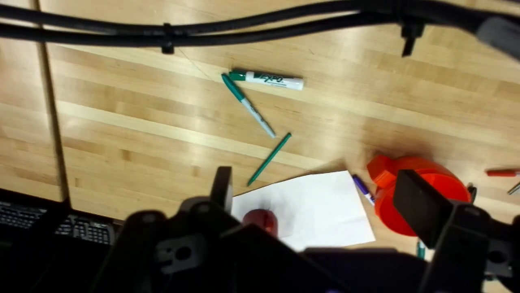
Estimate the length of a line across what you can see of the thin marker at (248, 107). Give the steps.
Actual size ≈ 14.2 cm
Edge pixels: (221, 74), (273, 137)
Apparent size = √((273 − 221)² + (137 − 74)²) = 82 px
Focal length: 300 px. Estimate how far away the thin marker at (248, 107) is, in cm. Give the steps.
Depth = focal length × actual size ÷ apparent size = 300 × 14.2 ÷ 82 = 52.0 cm
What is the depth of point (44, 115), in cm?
56.3
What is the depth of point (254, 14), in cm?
43.6
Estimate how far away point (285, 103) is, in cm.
50.8
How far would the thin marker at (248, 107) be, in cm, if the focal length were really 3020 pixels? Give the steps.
Depth = focal length × actual size ÷ apparent size = 3020 × 14.2 ÷ 82 = 523.0 cm
